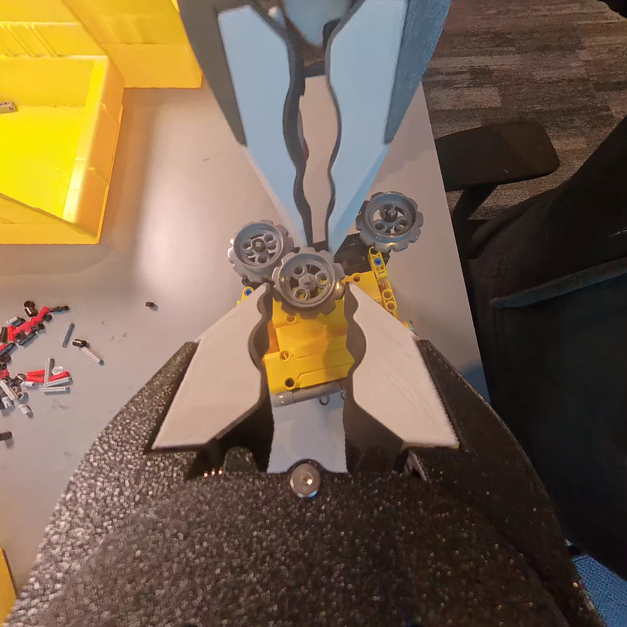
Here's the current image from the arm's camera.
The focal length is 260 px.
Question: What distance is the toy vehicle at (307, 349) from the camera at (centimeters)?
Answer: 15.6

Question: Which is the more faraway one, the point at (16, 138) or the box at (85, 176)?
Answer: point at (16, 138)

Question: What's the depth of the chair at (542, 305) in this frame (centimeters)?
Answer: 22.3

